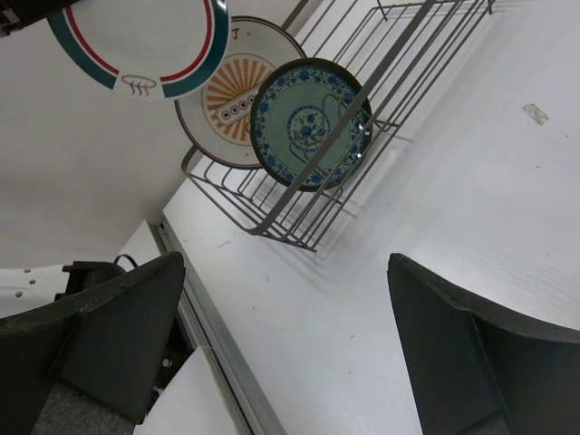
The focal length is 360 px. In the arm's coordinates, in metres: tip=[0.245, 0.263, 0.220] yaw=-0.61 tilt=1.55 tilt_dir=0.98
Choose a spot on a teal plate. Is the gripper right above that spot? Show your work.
Teal plate: at (308, 123)
Where the gripper would land: (452, 368)
Error right in the picture ≈ -0.070 m
Error up in the picture ≈ 0.266 m
Picture right, in the arm's axes = (cos(yaw), sin(yaw)) = (cos(-0.61), sin(-0.61)) = (0.820, -0.573)
Picture up, in the arm's axes = (-sin(yaw), cos(yaw)) = (0.573, 0.820)
Move = error right × picture right + error up × picture up = -0.070 × (0.820, -0.573) + 0.266 × (0.573, 0.820) = (0.095, 0.258) m
New position = tip + move = (0.245, 0.263) + (0.095, 0.258) = (0.340, 0.521) m
Length of the move = √(0.095² + 0.258²) = 0.275 m
Lined up (within 0.02 m)? 0.275 ≥ 0.02, so no
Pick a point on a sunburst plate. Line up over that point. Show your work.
Sunburst plate: at (221, 104)
Where the gripper would land: (452, 368)
Error right in the picture ≈ -0.179 m
Error up in the picture ≈ 0.341 m
Picture right, in the arm's axes = (cos(yaw), sin(yaw)) = (cos(-0.61), sin(-0.61)) = (0.820, -0.573)
Picture up, in the arm's axes = (-sin(yaw), cos(yaw)) = (0.573, 0.820)
Move = error right × picture right + error up × picture up = -0.179 × (0.820, -0.573) + 0.341 × (0.573, 0.820) = (0.049, 0.382) m
New position = tip + move = (0.245, 0.263) + (0.049, 0.382) = (0.294, 0.645) m
Length of the move = √(0.049² + 0.382²) = 0.385 m
Lined up already (within 0.02 m)? 0.385 ≥ 0.02, so no
